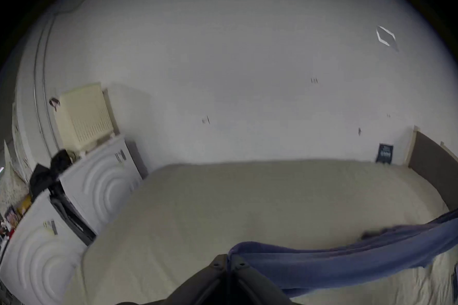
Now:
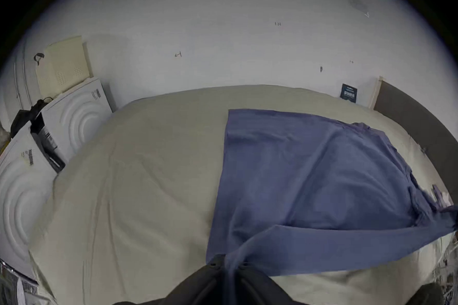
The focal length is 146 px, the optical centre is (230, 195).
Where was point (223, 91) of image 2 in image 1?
[257, 177]
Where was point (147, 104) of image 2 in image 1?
[175, 183]
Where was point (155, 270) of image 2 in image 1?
out of view
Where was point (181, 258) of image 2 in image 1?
out of view
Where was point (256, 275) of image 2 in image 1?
on the gripper
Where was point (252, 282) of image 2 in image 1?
on the gripper
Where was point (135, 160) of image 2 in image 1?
out of view
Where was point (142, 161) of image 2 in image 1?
out of view
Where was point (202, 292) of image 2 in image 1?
on the gripper
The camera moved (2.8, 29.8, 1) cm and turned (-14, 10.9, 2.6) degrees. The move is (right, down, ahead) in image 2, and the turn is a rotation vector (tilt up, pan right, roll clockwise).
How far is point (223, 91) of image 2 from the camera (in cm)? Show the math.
Same point in image 1: (257, 177)
Lens distortion: too large to triangulate
Depth by eye ≈ 65.1 cm
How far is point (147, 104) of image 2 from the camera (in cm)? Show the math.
Same point in image 1: (175, 183)
Lens distortion: too large to triangulate
Depth by eye ≈ 64.5 cm
